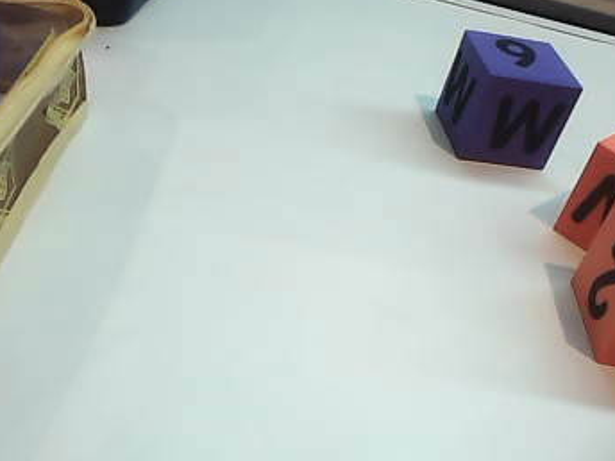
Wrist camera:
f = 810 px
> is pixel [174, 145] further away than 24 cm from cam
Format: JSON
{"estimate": true}
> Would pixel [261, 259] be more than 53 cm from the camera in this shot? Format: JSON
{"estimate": false}
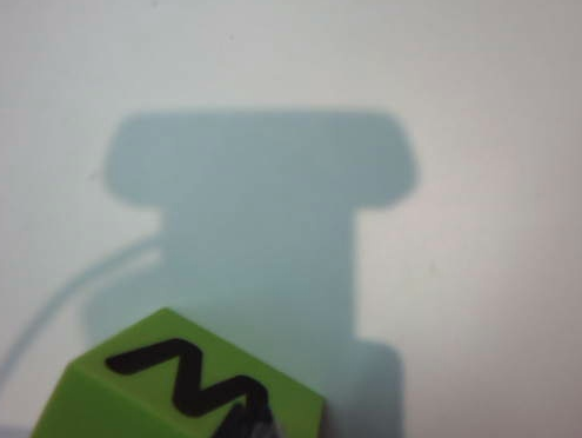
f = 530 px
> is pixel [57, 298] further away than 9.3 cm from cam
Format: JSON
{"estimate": true}
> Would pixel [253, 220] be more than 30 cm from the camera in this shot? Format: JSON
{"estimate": false}
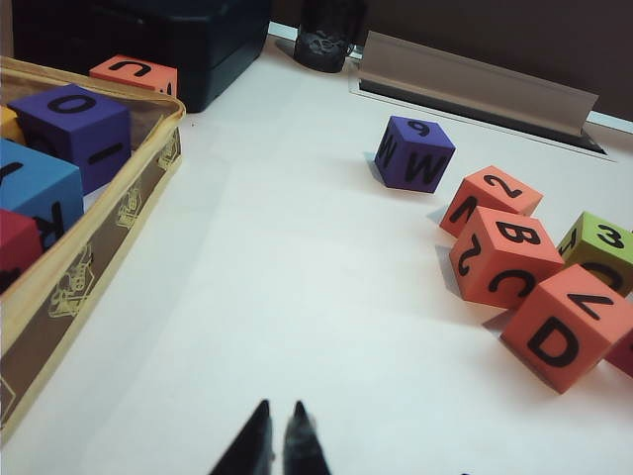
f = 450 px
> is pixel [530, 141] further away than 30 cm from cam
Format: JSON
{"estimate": true}
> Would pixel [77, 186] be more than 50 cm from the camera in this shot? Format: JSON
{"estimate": false}
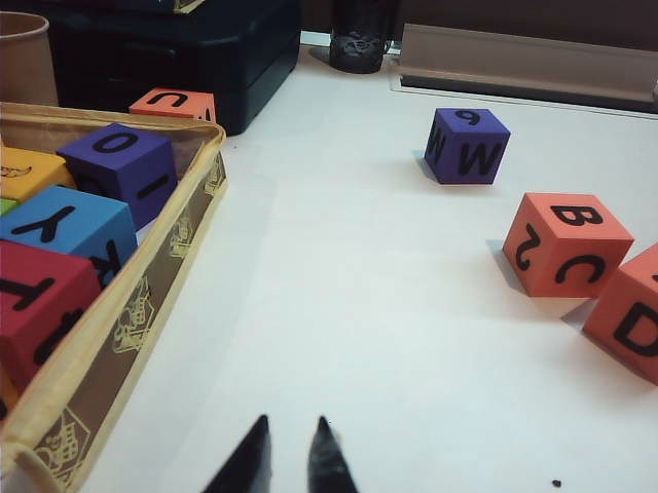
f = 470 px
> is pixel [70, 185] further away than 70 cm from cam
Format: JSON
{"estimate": false}
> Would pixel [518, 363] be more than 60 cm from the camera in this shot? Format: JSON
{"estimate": false}
